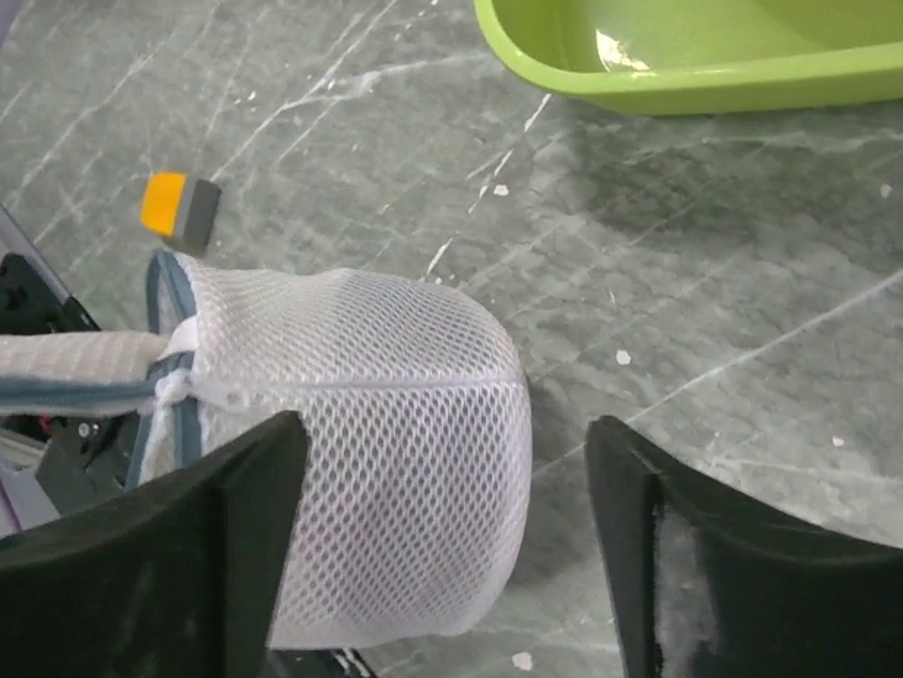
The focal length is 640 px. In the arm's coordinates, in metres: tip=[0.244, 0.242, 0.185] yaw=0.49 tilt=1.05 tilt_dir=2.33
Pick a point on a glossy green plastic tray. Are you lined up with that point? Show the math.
Glossy green plastic tray: at (634, 73)
Going straight down, the gripper lands at: (617, 426)
Offset right in the picture: about 0.029 m
Offset up in the picture: about 0.129 m
Picture right, in the arm's axes = (cos(yaw), sin(yaw)) = (cos(0.49), sin(0.49)) = (0.882, 0.471)
Picture up, in the arm's axes = (-sin(yaw), cos(yaw)) = (-0.471, 0.882)
Move = offset right * picture right + offset up * picture up = 0.029 * (0.882, 0.471) + 0.129 * (-0.471, 0.882) = (-0.035, 0.127) m
Goal = tip + move = (0.244, 0.242) + (-0.035, 0.127) = (0.209, 0.369) m
Length of the move = sqrt((-0.035)^2 + 0.127^2) = 0.132 m
Lined up (within 0.02 m)? 0.132 >= 0.02, so no
